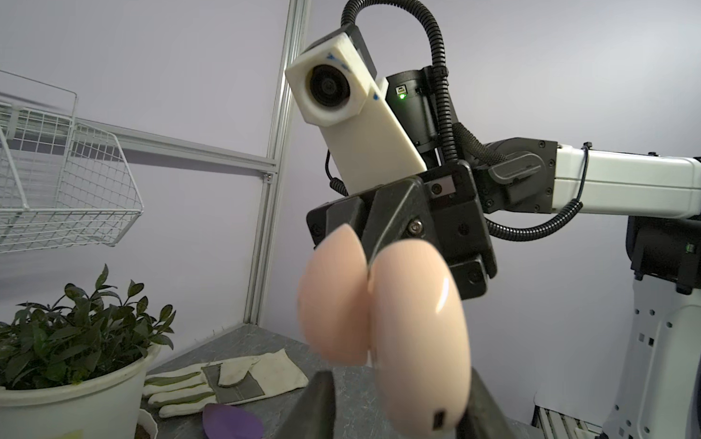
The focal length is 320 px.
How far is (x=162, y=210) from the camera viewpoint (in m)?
0.64

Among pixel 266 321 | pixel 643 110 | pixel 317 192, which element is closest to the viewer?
pixel 643 110

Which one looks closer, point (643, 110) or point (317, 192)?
point (643, 110)

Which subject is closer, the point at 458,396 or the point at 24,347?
the point at 458,396

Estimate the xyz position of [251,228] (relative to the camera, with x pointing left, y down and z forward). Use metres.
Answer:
(0.250, 0.019, 0.873)

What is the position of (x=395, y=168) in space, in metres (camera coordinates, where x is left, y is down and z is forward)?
(-0.027, -0.028, 0.180)

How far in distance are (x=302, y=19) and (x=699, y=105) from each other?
2.938 ft

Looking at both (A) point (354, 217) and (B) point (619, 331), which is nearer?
(A) point (354, 217)

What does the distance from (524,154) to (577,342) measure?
0.60 m

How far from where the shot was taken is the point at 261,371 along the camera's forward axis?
0.66 m

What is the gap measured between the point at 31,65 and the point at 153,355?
362 millimetres

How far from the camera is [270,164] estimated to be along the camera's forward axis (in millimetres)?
855

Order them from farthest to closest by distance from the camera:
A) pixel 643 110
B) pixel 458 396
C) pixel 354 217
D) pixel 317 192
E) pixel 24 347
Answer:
pixel 317 192 → pixel 643 110 → pixel 24 347 → pixel 354 217 → pixel 458 396

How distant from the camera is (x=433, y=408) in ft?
0.23

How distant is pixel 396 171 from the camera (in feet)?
0.59

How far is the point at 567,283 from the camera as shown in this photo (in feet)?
2.08

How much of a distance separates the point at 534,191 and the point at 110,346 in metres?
0.46

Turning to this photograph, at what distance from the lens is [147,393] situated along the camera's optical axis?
1.847ft

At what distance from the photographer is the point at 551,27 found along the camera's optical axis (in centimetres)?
62.6

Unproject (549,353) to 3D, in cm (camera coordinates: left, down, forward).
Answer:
(-43.3, 27.0, 65.5)

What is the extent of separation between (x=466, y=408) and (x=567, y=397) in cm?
78.5

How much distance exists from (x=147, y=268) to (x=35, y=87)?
1.022 ft

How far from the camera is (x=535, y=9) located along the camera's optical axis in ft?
2.09
